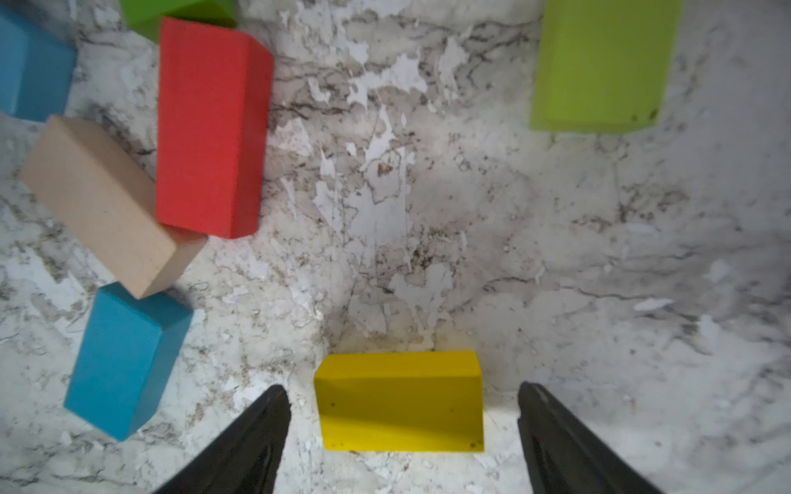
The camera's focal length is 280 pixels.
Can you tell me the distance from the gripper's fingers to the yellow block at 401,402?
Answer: Around 0.1in.
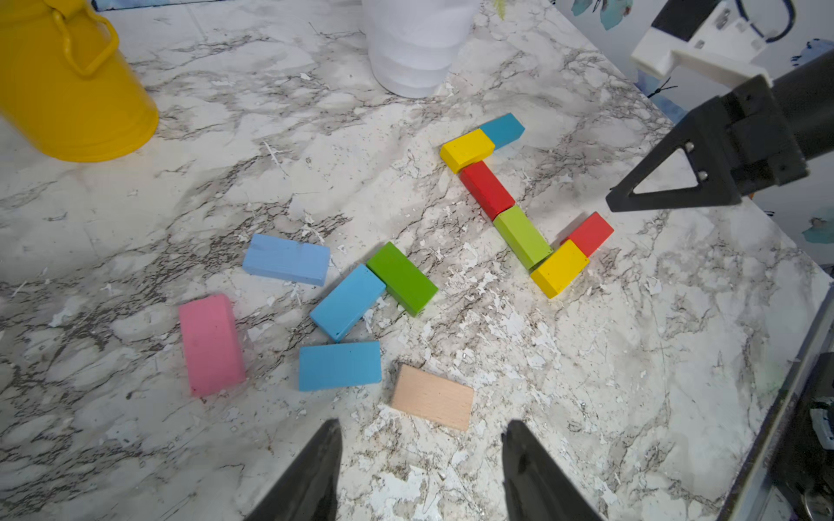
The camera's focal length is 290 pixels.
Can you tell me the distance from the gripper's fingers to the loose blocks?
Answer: Around 5.9in.
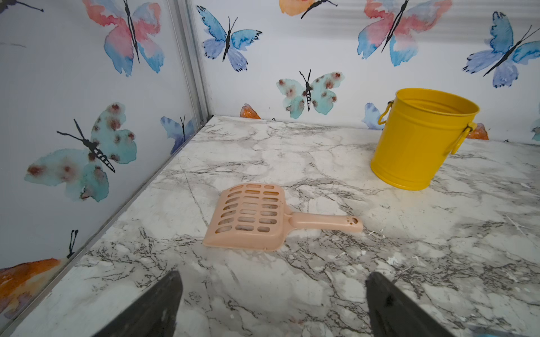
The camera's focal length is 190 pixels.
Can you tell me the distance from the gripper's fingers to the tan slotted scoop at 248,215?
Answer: Around 5.1in.
